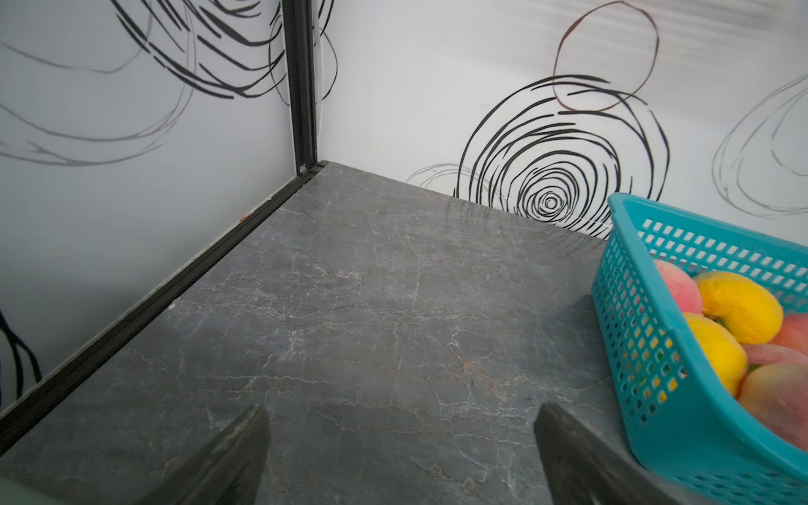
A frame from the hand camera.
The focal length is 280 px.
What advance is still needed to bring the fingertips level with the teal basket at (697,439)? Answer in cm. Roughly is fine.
Approx. 4 centimetres
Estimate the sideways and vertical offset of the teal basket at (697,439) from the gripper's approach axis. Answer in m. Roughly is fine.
0.17 metres right, 0.07 metres down
